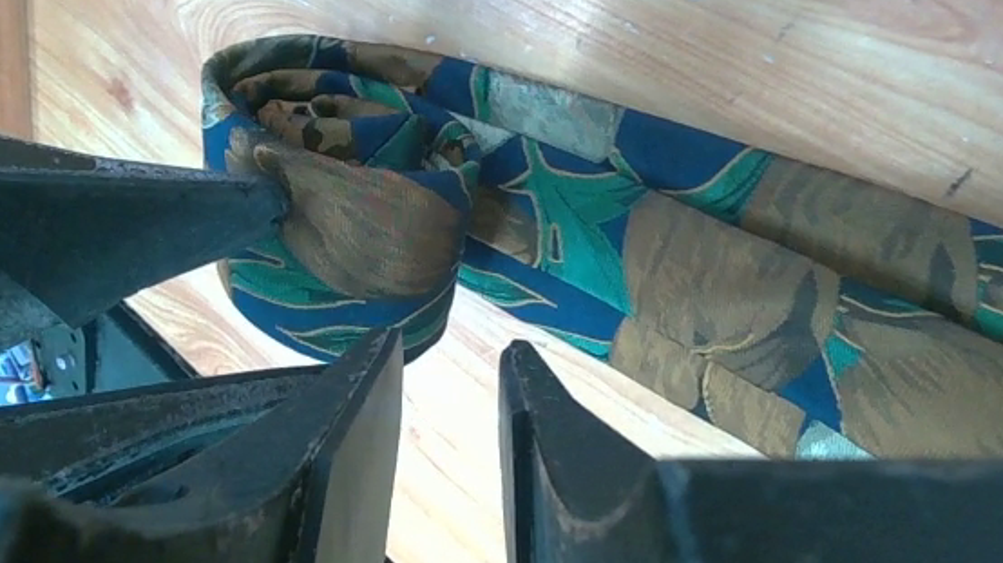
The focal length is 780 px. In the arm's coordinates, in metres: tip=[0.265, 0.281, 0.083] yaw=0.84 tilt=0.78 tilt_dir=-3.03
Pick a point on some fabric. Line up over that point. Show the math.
Fabric: at (855, 323)
Going straight down, the gripper lands at: (597, 253)
Offset right in the image ≈ 0.061 m
Offset up in the image ≈ 0.000 m
Image right, in the arm's axes = (cos(yaw), sin(yaw)) = (cos(0.84), sin(0.84)) = (0.667, 0.745)
Image up, in the arm's axes = (-sin(yaw), cos(yaw)) = (-0.745, 0.667)
Move = offset right × image right + offset up × image up = 0.061 × (0.667, 0.745) + 0.000 × (-0.745, 0.667) = (0.041, 0.045) m
New position = tip + move = (0.265, 0.281) + (0.041, 0.045) = (0.306, 0.326) m
Distance to move = √(0.041² + 0.045²) = 0.061 m
Lined up to begin with (within 0.02 m)? 0.061 ≥ 0.02, so no
